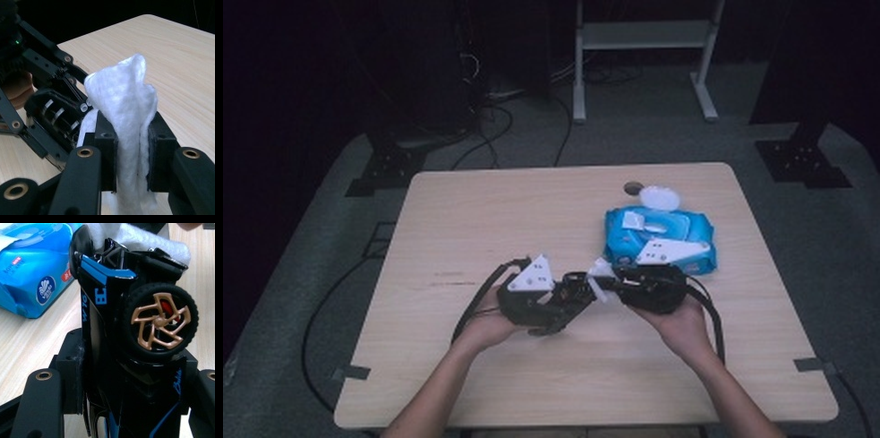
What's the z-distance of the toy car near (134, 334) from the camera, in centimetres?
6.7

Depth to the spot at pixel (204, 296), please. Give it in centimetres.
25.7

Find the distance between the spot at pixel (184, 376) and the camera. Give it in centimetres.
7.0

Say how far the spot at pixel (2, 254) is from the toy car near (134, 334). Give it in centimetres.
21.5

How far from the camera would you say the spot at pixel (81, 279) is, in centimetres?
7.5

